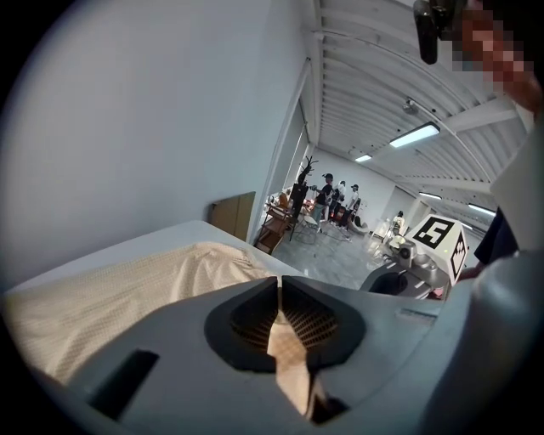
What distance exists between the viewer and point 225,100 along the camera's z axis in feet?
1.533

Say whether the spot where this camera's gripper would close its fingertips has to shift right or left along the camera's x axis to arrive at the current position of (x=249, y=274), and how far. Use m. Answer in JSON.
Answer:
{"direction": "left", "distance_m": 0.064}

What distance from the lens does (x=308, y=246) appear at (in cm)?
259.1

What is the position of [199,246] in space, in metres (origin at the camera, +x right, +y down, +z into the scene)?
(-0.185, 0.075, 0.280)

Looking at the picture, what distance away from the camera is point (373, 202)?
13.606ft

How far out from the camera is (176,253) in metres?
0.242

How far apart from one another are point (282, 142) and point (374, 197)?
15.098ft

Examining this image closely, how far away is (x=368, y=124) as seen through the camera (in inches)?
79.00

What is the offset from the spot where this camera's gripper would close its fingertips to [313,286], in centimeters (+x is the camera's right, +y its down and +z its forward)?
(1.9, -0.2, -2.6)

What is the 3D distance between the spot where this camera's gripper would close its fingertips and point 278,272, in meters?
0.225

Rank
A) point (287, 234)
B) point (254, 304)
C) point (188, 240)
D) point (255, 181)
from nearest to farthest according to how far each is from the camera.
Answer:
point (254, 304), point (188, 240), point (255, 181), point (287, 234)

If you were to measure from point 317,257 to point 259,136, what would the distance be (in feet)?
7.180

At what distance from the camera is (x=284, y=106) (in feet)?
3.461

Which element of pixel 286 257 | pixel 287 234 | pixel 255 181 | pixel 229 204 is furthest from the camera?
pixel 287 234

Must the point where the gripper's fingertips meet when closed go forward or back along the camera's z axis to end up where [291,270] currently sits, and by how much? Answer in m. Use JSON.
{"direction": "forward", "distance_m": 0.224}

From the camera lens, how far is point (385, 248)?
362.3cm

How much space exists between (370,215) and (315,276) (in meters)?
3.935

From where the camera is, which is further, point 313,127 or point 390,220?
point 390,220

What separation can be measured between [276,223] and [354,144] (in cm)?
350.7

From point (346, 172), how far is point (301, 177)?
8.589 ft

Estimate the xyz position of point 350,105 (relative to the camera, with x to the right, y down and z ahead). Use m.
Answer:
(1.382, -2.035, 1.729)

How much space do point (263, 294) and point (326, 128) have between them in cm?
416.2

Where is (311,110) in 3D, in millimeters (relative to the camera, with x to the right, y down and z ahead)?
(726, -2129, 2123)

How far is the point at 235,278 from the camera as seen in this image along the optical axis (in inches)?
9.52

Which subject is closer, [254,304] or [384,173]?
[254,304]

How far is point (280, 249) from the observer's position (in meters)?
2.217

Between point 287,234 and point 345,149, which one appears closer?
point 287,234
